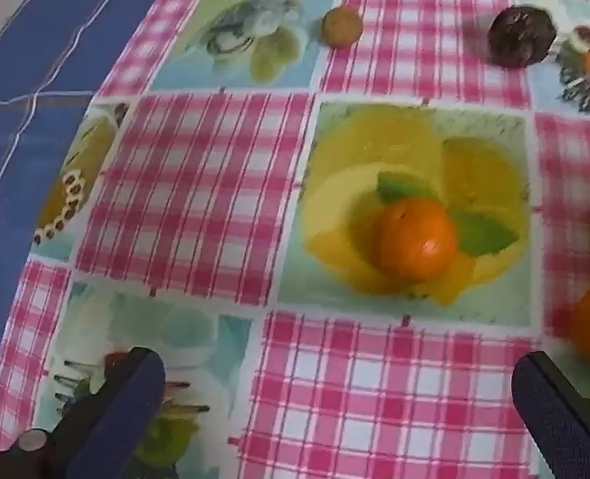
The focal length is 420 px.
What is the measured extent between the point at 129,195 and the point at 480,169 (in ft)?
0.626

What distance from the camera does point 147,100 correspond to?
257mm

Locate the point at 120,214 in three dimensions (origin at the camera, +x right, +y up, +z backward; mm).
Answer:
(-100, 13, -224)

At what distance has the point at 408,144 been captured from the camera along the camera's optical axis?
7.97 inches

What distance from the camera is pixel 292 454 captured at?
157 mm

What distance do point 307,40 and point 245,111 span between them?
0.066 metres

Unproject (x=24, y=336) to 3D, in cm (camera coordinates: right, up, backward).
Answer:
(-16.4, -5.8, -20.8)

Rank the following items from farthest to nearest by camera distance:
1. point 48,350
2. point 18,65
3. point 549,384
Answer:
point 18,65
point 48,350
point 549,384

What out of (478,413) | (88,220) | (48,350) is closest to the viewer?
(478,413)

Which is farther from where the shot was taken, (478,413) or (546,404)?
(478,413)

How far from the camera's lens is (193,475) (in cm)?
16.1

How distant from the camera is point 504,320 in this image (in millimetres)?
160

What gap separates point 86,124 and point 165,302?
155 mm

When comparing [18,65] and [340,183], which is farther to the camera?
[18,65]

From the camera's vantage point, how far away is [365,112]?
0.216 metres

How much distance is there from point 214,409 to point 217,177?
11.7cm

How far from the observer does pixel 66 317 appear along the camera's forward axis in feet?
0.678

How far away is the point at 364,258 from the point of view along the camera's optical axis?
18.5 centimetres

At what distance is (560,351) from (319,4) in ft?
0.856

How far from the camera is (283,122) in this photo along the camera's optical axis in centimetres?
22.4

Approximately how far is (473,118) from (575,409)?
170 millimetres

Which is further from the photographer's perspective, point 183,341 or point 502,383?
point 183,341

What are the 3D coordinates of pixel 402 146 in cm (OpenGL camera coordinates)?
(5.4, 4.7, -20.3)
